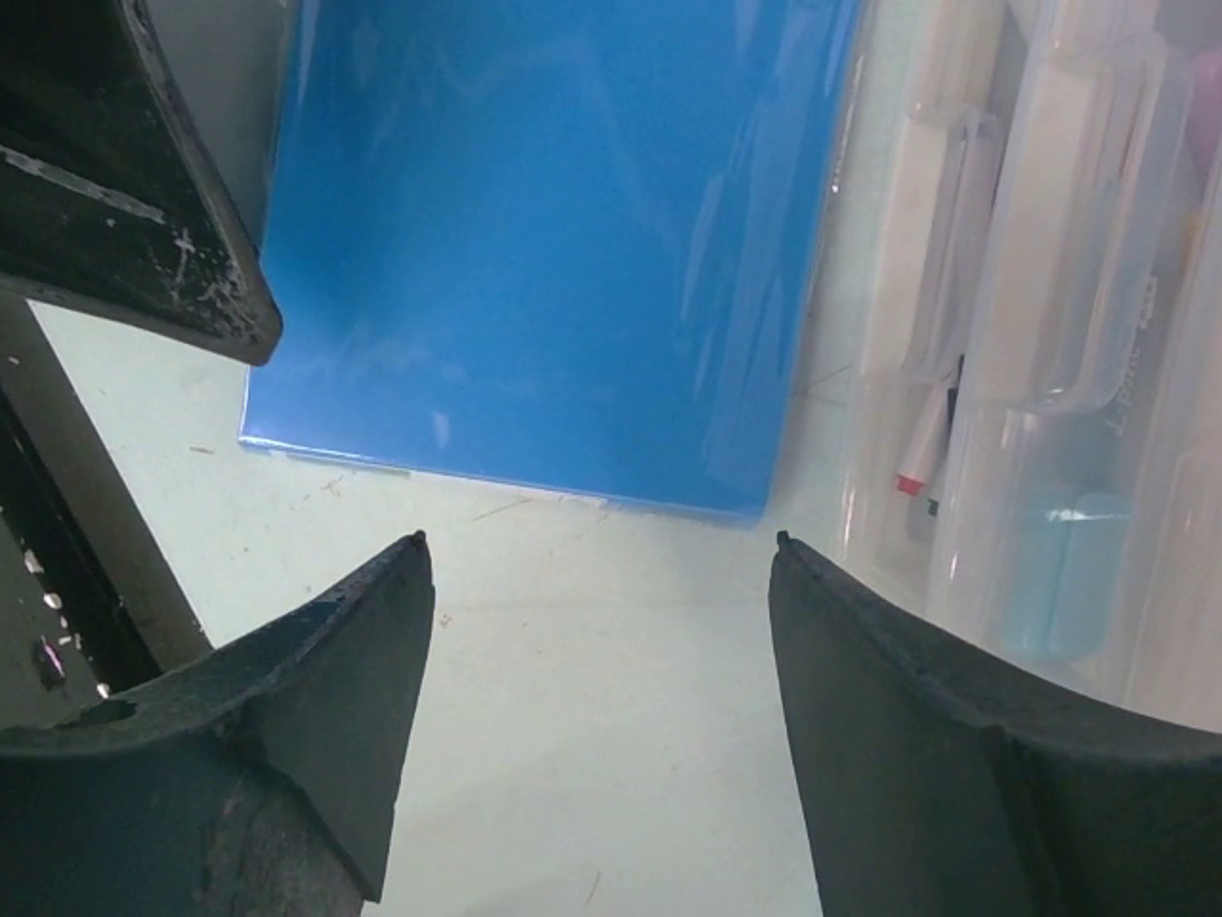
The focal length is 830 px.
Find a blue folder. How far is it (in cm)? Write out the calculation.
Position in the image: (552, 157)
Edges: (273, 181), (813, 262)
Span in pixels = √((813 − 273)² + (262 − 181)²) = 546 px
True span ≈ 16.5 cm
Depth = focal length × true span / span in pixels = 830 × 16.5 / 546 = 25.1 cm
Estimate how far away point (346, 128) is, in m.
0.235
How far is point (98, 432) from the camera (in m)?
0.246
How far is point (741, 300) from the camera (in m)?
0.263
